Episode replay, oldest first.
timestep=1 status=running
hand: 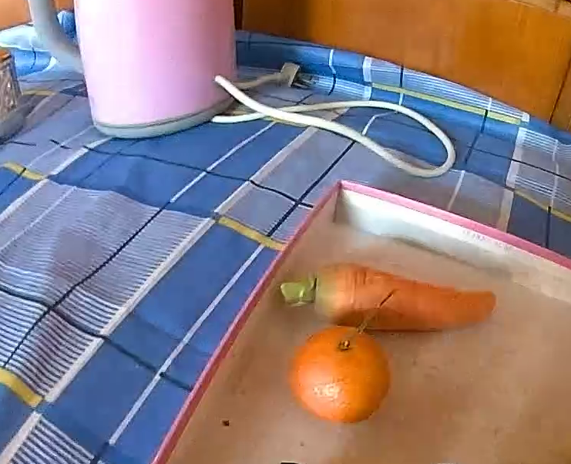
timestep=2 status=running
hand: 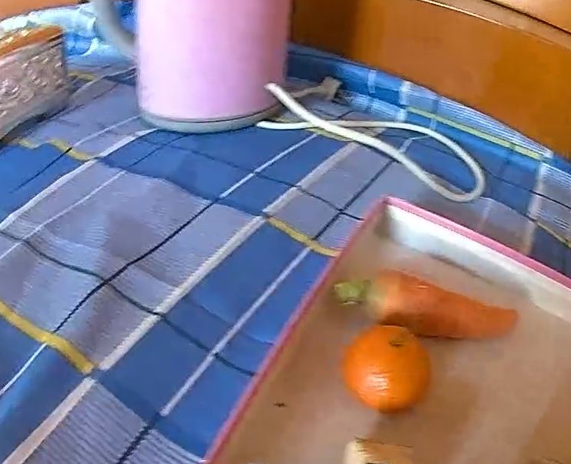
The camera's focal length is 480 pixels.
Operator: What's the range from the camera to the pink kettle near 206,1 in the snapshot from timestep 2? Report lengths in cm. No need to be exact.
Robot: 36
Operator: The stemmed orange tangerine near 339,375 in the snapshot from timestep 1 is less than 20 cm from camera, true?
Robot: Yes.
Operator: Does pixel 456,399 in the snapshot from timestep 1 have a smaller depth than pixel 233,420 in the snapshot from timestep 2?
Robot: No.
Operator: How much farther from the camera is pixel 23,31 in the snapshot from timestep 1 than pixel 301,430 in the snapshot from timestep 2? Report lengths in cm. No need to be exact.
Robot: 44
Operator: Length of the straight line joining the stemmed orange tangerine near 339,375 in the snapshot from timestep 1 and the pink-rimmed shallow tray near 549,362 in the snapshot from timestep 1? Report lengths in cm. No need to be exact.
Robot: 13
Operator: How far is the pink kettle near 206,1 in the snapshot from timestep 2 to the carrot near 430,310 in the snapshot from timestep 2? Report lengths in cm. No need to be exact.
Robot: 31
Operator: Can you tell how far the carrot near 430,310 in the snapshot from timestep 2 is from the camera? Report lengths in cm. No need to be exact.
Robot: 23
